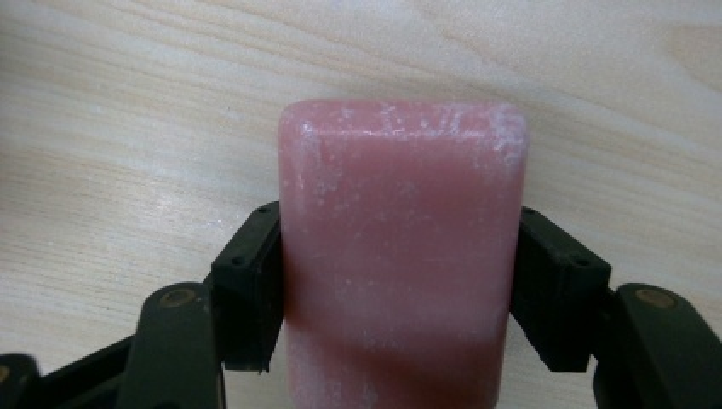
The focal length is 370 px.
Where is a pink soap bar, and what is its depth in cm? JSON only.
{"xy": [402, 171], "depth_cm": 7.0}
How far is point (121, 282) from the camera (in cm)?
11.6
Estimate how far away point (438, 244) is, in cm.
7.4
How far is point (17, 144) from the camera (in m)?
0.11
